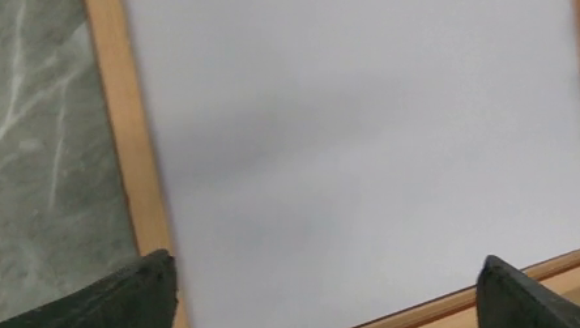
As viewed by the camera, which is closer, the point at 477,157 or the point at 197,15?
the point at 197,15

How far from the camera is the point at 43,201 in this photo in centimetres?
27.1

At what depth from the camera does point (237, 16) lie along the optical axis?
0.999 feet

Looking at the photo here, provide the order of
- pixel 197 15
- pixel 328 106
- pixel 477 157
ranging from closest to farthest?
pixel 197 15
pixel 328 106
pixel 477 157

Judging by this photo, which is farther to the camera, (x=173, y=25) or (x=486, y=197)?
(x=486, y=197)

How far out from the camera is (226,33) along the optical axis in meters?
0.303

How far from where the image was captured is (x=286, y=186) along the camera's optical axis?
1.035ft

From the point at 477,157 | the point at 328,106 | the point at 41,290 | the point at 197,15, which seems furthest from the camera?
the point at 477,157

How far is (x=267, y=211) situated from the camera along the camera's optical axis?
31.1 centimetres

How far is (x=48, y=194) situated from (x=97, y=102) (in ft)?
0.158

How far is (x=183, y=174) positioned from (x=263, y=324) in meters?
0.093

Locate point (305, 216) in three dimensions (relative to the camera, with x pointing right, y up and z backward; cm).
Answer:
(0.9, -3.0, -31.9)

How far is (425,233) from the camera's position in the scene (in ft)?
1.141

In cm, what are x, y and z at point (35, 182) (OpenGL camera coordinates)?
(-11.5, -0.9, -27.0)

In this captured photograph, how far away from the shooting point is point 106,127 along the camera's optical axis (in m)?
0.281

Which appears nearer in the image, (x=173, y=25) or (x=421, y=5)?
(x=173, y=25)

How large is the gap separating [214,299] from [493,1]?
260 millimetres

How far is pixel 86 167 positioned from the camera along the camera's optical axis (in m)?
0.278

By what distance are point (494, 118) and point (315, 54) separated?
0.443ft

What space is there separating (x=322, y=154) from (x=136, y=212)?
0.360ft

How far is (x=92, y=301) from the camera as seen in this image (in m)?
0.107

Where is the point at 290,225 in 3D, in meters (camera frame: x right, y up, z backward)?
(0.001, -0.035, -0.316)

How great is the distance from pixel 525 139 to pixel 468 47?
7.7 cm
